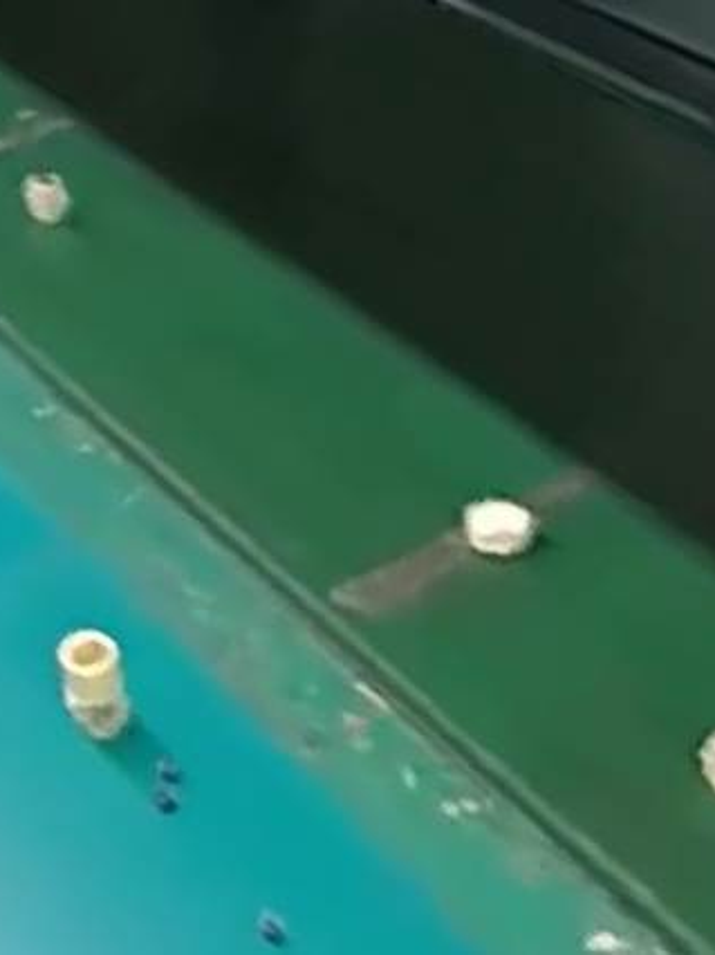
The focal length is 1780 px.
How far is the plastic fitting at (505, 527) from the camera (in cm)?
71.0
